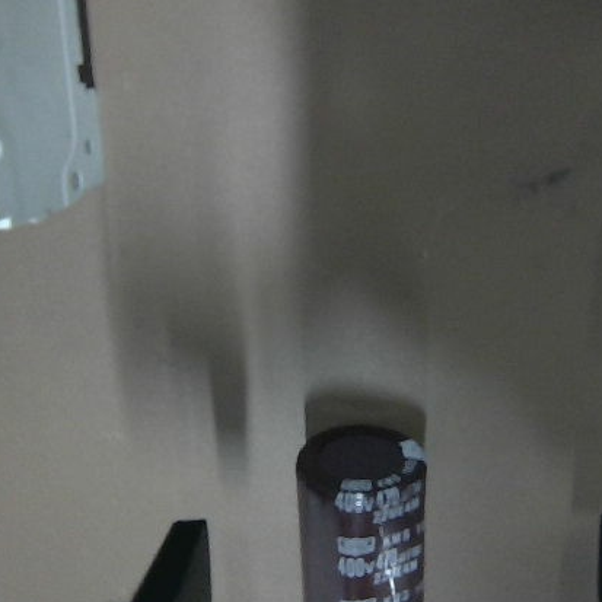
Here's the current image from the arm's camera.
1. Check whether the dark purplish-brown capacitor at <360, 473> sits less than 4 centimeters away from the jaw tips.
Yes.
